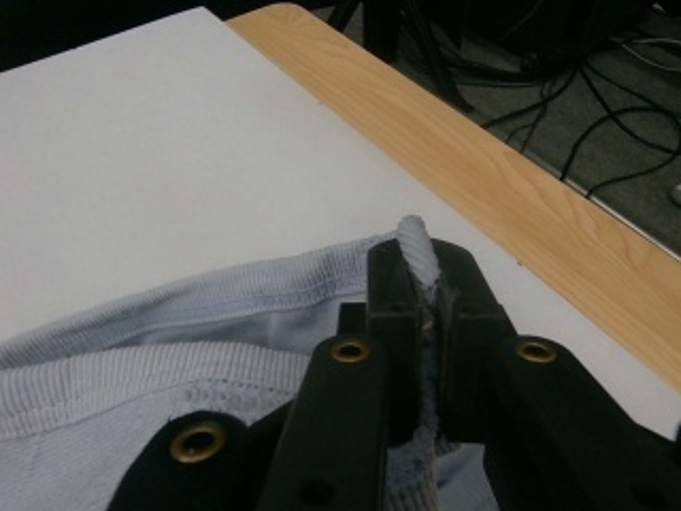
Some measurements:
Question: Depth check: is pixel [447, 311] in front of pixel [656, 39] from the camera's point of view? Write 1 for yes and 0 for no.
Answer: 1

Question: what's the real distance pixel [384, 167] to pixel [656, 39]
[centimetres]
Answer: 187.0 cm

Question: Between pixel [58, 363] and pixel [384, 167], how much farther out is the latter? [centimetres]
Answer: 12.2 cm

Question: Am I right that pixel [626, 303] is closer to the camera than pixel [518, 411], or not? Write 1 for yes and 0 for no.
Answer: 0

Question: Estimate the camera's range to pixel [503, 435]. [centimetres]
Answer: 6.8 cm

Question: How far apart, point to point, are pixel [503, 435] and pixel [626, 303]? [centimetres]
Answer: 25.4 cm

